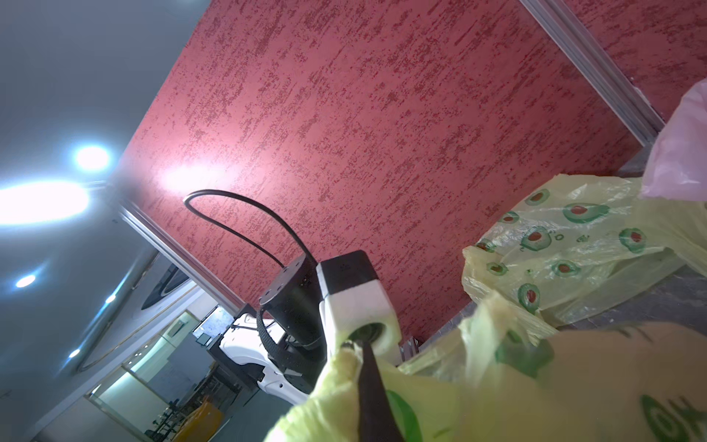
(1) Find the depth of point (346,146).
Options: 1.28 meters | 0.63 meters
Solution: 0.63 meters
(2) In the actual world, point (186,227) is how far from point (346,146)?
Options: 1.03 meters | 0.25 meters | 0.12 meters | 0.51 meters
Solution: 0.51 meters
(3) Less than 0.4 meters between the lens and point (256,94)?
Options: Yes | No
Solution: No
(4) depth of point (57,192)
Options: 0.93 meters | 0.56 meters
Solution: 0.56 meters
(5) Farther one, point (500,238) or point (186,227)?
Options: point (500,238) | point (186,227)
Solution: point (186,227)
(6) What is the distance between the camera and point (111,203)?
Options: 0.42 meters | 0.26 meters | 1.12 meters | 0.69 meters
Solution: 0.69 meters
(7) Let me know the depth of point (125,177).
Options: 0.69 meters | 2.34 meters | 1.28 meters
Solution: 0.69 meters
